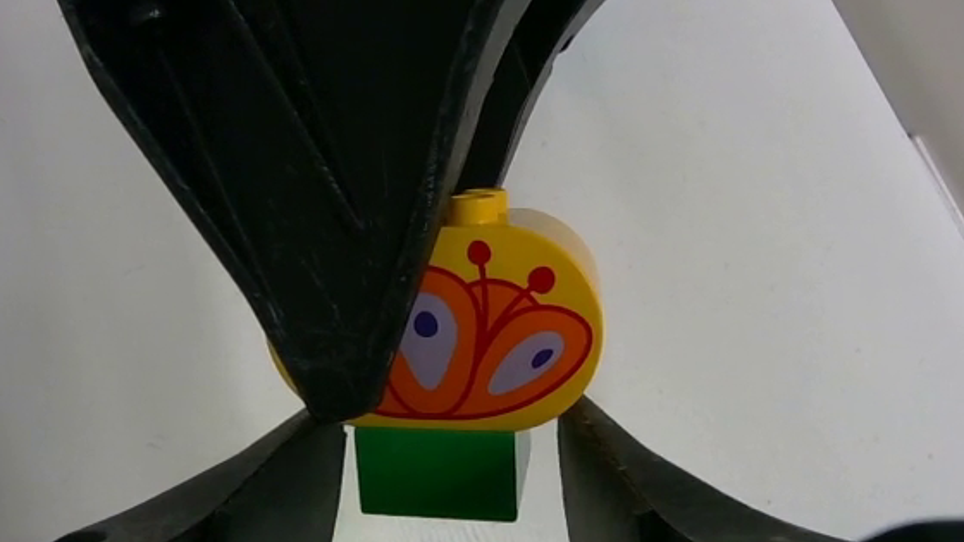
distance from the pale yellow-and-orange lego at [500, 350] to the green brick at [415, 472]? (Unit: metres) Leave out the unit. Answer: 0.031
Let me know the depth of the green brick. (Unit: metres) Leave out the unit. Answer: 0.131
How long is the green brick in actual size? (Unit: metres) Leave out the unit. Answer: 0.032
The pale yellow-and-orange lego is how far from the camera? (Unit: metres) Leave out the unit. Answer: 0.120
